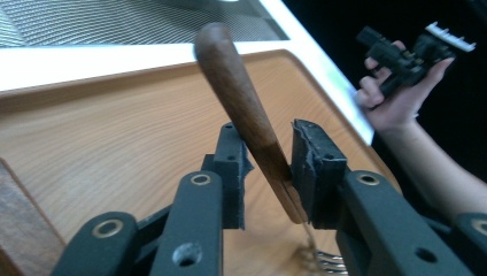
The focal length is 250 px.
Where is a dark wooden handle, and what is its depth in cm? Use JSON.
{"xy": [218, 58], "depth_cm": 7.3}
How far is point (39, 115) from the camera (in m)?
0.113
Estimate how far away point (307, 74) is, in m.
0.374
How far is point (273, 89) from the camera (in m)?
0.287
